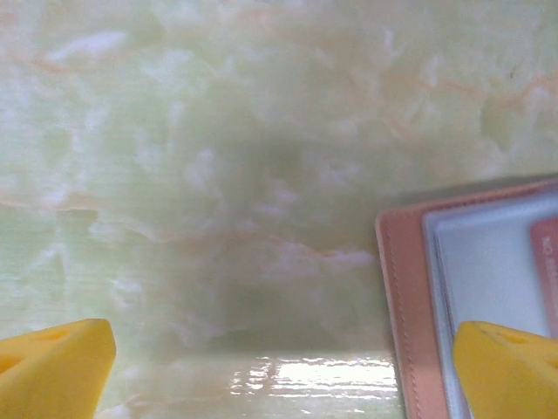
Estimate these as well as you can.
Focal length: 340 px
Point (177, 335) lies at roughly 0.126 m from the camera.
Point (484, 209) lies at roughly 0.124 m from the camera.
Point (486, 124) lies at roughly 0.126 m from the camera.
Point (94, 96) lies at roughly 0.126 m from the camera.
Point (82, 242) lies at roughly 0.126 m from the camera.
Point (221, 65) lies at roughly 0.126 m from the camera.
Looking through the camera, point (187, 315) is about 0.126 m away.
